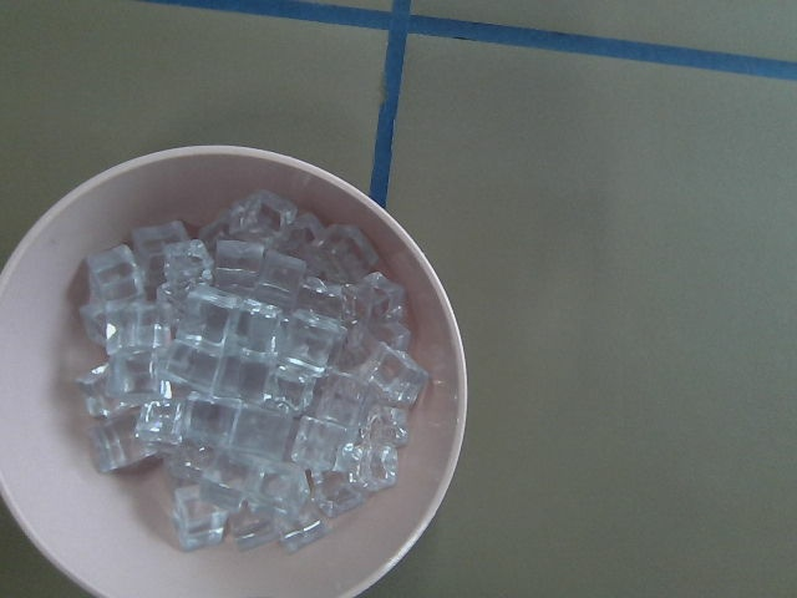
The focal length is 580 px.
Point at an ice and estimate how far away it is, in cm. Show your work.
Position in the image: (197, 520)
Edges: (192, 485), (207, 546)
Apparent size = √((207 − 192)² + (546 − 485)²) = 63 px
Actual size ≈ 3.1 cm
Depth = focal length × actual size ÷ apparent size = 580 × 3.1 ÷ 63 = 28.5 cm
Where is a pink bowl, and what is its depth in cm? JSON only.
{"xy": [101, 526], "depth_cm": 26.6}
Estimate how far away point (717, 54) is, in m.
0.321
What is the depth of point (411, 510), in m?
0.254
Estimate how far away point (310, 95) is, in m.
0.323
